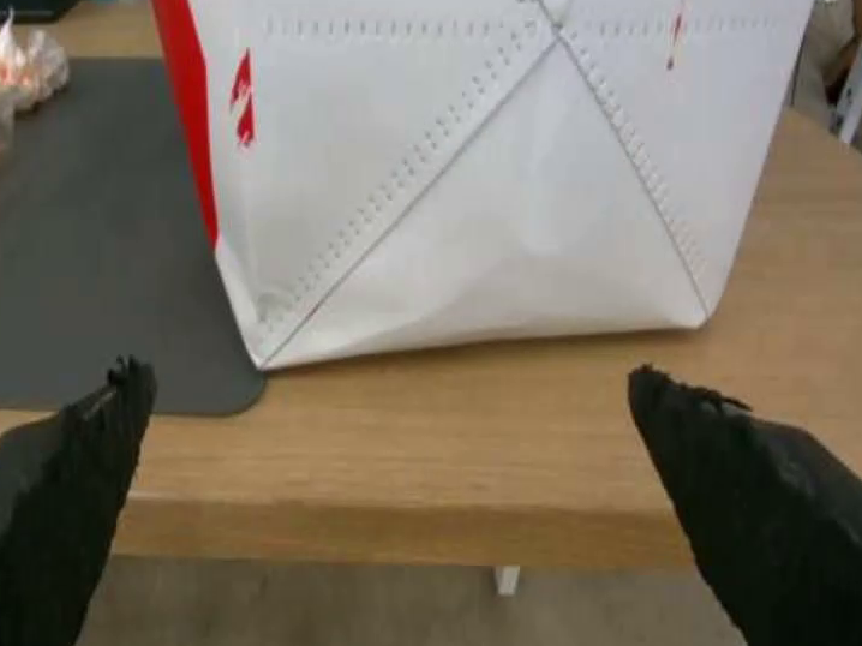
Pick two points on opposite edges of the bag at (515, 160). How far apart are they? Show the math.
Actual span: about 22.9 cm
Edge pixels: (191, 160), (765, 160)
Span in pixels = 765 - 191 = 574 px
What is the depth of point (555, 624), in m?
1.054
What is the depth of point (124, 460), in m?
0.115
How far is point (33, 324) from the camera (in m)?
0.268
